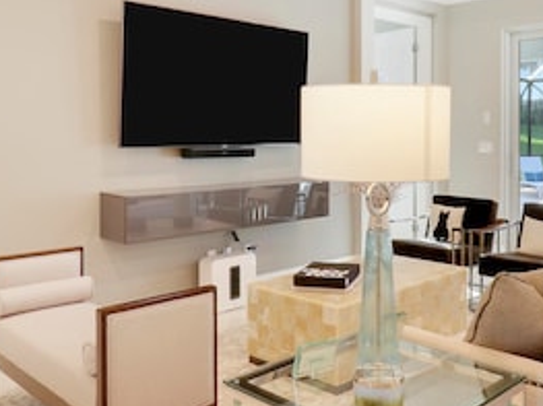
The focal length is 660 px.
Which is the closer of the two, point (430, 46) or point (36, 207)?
point (36, 207)

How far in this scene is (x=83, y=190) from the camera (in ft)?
14.3

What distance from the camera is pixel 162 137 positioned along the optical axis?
4.56 meters

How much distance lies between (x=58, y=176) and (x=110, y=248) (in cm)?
60

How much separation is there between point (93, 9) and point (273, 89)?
1.48 metres

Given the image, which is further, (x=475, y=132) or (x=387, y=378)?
(x=475, y=132)

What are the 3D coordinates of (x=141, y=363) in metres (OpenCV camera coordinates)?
(-0.44, 0.55, 2.35)

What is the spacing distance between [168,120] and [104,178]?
57 centimetres

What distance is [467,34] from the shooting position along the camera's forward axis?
6.50 m

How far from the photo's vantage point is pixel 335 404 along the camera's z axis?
1806 mm

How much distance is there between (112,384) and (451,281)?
2.06 m

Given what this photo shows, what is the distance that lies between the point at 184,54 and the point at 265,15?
94cm

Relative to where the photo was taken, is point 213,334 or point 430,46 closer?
point 213,334

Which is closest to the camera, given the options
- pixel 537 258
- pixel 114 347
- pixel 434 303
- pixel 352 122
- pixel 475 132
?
pixel 352 122

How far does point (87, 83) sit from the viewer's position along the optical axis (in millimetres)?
4306

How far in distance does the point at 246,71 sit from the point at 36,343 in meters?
2.80

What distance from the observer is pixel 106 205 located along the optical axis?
14.4 ft

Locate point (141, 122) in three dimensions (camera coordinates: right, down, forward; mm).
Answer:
(-852, -549, 4462)

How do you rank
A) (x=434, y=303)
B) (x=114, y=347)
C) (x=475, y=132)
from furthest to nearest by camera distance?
(x=475, y=132), (x=434, y=303), (x=114, y=347)

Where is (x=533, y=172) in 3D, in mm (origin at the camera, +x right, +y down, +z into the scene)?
(2583, -308, 6199)

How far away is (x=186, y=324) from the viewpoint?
2.46m

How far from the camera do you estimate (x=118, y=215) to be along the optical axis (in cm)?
427

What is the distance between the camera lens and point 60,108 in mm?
4197
